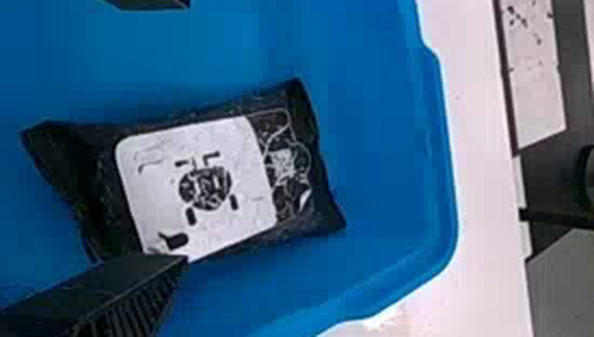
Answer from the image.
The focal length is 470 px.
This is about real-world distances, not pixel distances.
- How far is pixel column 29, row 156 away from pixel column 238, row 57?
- Somewhere around 11.2 centimeters.
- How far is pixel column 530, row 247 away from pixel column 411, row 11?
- Somewhere around 181.3 centimeters.
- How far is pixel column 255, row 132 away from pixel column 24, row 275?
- Somewhere around 11.8 centimeters.
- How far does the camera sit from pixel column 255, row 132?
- It's 24.6 centimeters away.
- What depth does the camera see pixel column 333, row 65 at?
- Somewhere near 27.4 centimeters.
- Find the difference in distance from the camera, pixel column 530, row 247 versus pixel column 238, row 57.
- Around 151.4 centimeters deeper.
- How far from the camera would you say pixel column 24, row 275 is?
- It's about 22.0 centimeters away.
